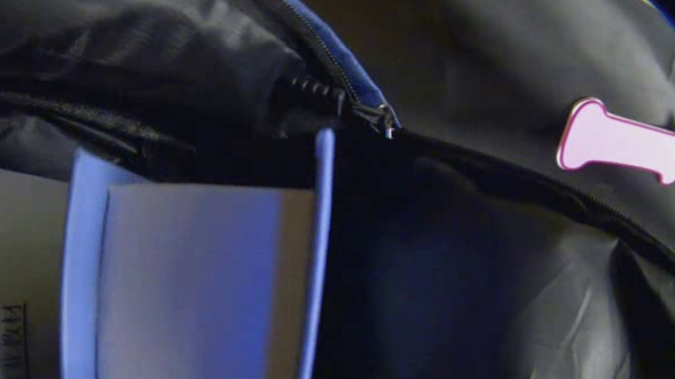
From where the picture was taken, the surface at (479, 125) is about 40.5 centimetres away.
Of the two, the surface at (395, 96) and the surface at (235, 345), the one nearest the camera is the surface at (235, 345).
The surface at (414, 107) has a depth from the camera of 37.4 centimetres.
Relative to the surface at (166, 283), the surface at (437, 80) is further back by 35.3 centimetres.
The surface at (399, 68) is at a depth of 37.7 centimetres.
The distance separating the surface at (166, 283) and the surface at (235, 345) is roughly 1.6 centimetres.
